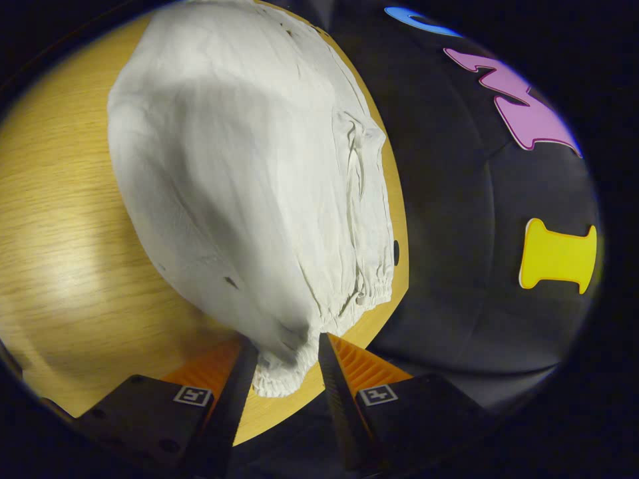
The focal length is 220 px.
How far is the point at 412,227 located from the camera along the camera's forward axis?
1.667 feet

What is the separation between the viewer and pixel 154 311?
8.6 cm

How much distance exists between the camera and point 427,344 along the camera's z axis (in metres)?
0.485

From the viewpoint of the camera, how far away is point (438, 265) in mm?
473

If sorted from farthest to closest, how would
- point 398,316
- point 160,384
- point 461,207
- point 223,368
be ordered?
point 398,316
point 461,207
point 223,368
point 160,384

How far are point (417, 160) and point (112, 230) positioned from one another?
21.54 inches

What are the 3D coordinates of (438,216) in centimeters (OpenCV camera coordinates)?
(28.7, -6.2, 44.7)

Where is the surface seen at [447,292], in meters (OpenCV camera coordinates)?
(0.337, 0.147, 0.462)

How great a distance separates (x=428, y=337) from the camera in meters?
0.486

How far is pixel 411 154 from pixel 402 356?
0.628 m

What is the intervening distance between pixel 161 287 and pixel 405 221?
0.526m

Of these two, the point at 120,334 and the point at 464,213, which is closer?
the point at 120,334

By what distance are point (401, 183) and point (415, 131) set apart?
160 millimetres

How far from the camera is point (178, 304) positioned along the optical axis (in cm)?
9.8

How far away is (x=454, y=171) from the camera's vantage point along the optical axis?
382mm

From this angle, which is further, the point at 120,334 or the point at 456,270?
the point at 456,270

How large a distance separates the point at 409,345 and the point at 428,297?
0.574 feet

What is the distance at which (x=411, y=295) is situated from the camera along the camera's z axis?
1.779 ft

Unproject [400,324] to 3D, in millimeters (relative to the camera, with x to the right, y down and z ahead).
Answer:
(247, 276, 546)

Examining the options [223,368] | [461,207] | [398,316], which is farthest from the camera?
[398,316]

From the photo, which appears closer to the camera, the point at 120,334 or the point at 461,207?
the point at 120,334

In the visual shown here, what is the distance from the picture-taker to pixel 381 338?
56.5 centimetres

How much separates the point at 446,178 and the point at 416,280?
0.305m
